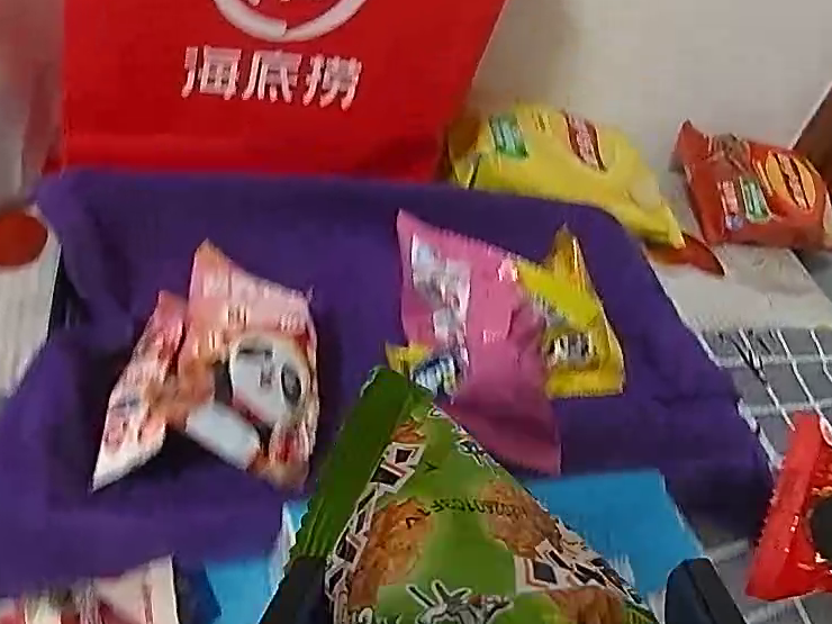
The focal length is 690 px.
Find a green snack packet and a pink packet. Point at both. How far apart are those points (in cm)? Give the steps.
Green snack packet: pixel (472, 611), depth ≈ 9.7 cm
Pink packet: pixel (467, 307), depth ≈ 29.1 cm
Difference across the image ≈ 6.9 cm
Depth difference = 29.1 - 9.7 = 19.4 cm
Total distance = sqrt(difference across the image^2 + depth difference^2) = sqrt(6.9^2 + 19.4^2) = 20.6 cm
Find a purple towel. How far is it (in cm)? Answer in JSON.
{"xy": [36, 525], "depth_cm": 19.2}
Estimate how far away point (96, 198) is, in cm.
29.8
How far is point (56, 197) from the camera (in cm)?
28.1
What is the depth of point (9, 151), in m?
0.289
